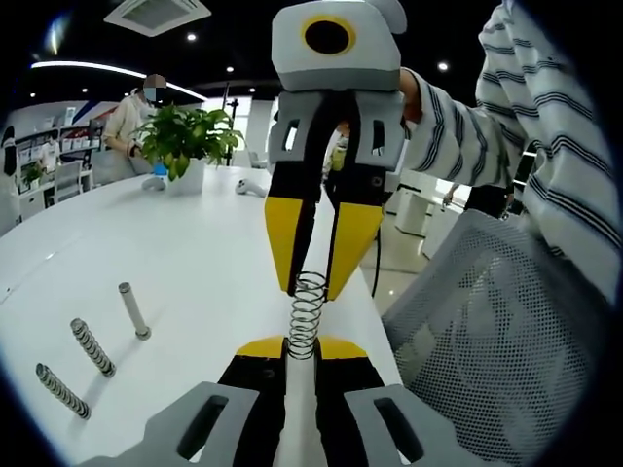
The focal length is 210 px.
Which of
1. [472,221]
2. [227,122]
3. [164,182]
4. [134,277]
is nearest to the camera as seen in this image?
[472,221]

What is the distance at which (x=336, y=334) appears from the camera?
7.64 inches

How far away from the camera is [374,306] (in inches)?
9.63

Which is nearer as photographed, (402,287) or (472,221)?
(472,221)

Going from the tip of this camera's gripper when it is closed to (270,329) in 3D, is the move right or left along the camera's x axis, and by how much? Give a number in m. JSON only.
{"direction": "left", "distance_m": 0.039}

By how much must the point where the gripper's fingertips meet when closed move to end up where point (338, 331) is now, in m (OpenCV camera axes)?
(0.030, 0.034, 0.083)

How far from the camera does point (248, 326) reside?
0.19 m

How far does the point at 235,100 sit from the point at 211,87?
3.58 m

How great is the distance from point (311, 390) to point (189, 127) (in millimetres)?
692

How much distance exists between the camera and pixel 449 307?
171mm

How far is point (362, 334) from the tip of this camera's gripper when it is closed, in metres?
0.11

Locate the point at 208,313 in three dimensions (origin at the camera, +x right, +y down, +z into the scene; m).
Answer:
(-0.101, 0.074, 0.188)

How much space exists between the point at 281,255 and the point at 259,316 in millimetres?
130

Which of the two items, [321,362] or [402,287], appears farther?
[402,287]

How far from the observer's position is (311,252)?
360 millimetres

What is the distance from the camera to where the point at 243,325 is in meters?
0.18

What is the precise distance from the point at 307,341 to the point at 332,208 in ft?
2.03

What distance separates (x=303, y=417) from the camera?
108mm

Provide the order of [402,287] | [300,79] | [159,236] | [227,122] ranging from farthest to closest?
[402,287], [227,122], [159,236], [300,79]

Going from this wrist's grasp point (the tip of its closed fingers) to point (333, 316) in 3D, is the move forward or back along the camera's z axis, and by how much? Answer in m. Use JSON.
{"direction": "forward", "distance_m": 0.103}

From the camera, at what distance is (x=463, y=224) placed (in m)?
0.17

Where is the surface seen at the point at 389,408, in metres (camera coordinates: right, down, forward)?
(0.027, 0.053, 0.045)

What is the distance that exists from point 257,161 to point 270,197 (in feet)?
11.42

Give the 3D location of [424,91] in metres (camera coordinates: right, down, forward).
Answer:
(0.113, -0.143, 0.131)

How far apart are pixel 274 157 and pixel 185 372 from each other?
6.79 inches

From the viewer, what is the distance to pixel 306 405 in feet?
0.39

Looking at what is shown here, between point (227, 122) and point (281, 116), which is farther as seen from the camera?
point (227, 122)
